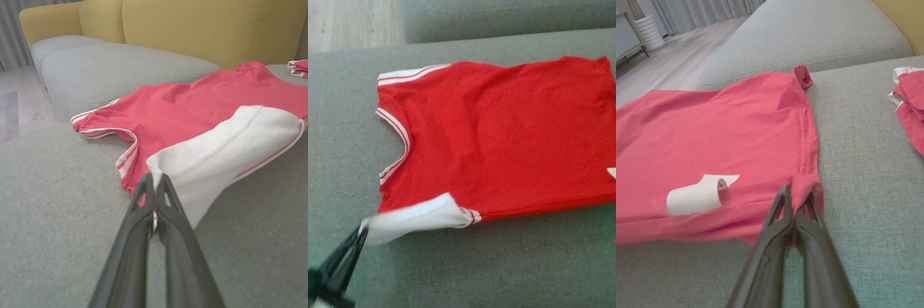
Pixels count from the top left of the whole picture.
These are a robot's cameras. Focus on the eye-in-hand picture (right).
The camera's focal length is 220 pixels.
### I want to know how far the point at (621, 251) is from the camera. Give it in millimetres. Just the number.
188

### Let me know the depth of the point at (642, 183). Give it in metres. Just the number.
0.23

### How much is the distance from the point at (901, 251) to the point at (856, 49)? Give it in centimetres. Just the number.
47

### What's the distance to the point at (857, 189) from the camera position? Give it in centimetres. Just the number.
17

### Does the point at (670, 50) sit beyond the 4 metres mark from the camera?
no

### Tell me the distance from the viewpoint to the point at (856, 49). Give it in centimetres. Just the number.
48

